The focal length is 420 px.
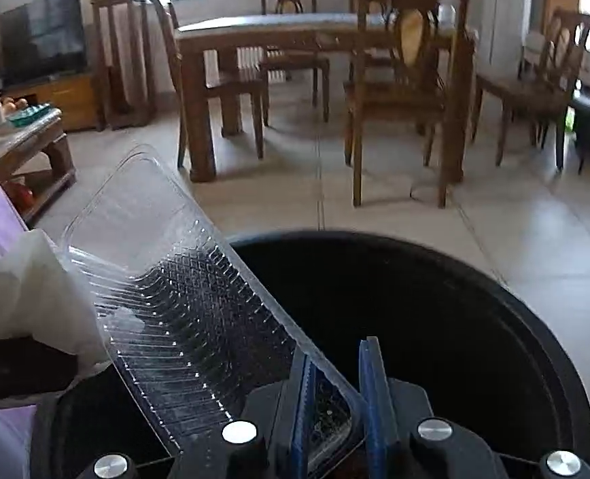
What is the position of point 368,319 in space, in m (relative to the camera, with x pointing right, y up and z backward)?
(0.049, -0.055, -0.281)

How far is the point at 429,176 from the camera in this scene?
1.99 metres

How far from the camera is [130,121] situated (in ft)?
9.73

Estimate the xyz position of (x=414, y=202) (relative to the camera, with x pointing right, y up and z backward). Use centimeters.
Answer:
(52.3, 16.6, -178.6)

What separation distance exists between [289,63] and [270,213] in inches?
53.31

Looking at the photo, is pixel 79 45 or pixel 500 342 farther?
pixel 79 45

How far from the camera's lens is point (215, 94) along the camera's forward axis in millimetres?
2025

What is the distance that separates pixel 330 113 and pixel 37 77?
256.9 centimetres

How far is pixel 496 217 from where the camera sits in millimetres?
1663

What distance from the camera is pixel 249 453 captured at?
0.241 ft

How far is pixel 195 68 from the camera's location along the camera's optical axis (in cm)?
179.3

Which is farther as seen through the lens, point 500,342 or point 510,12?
point 510,12

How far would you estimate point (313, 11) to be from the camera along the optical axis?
2.80m

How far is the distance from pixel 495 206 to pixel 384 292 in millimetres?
1693

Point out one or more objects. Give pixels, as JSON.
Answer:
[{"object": "tissue", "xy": [27, 299]}, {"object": "clear plastic tray", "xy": [183, 299]}]

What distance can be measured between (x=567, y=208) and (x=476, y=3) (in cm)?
195.2

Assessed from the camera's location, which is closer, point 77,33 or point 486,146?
point 486,146

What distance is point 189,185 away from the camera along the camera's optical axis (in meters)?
2.04
